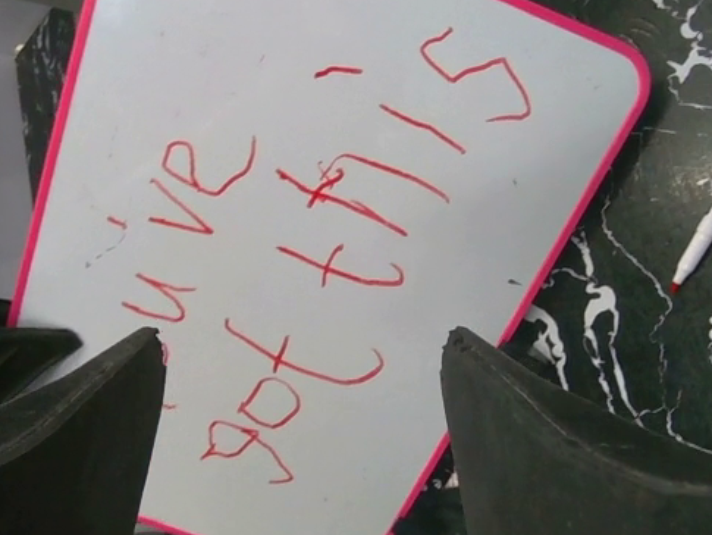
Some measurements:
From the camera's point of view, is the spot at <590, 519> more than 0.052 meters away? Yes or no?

Yes

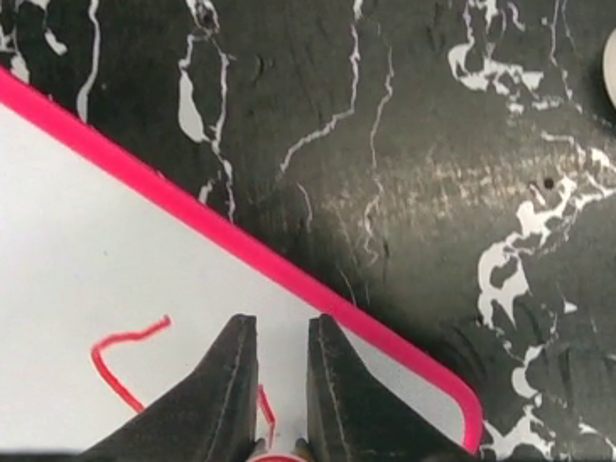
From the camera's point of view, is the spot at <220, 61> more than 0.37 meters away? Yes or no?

No

